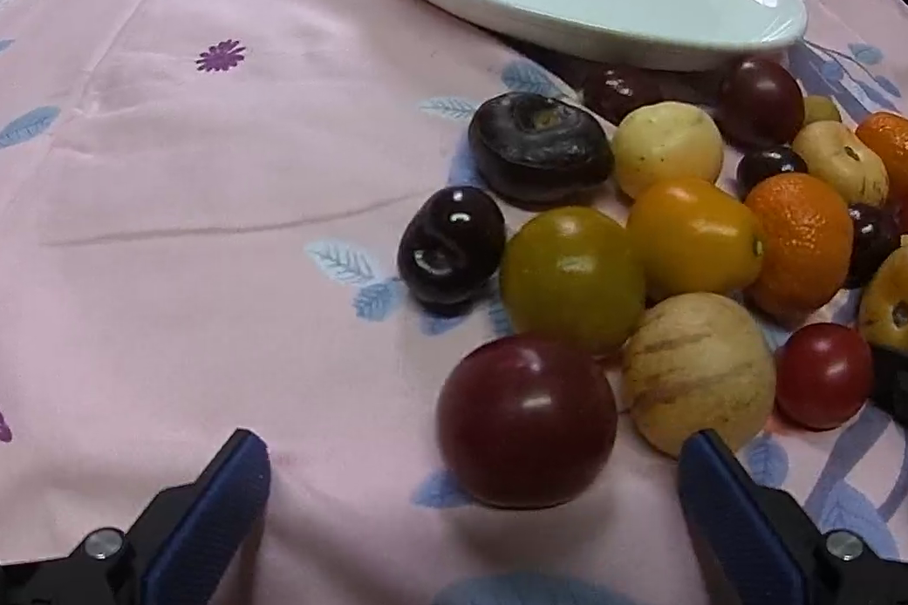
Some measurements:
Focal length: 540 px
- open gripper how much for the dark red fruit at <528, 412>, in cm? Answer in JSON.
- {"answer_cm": 3.7}
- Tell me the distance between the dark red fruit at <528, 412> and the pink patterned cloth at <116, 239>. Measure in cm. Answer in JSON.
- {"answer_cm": 15.1}
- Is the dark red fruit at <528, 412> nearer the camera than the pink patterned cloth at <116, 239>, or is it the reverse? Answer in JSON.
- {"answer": "dark red fruit"}
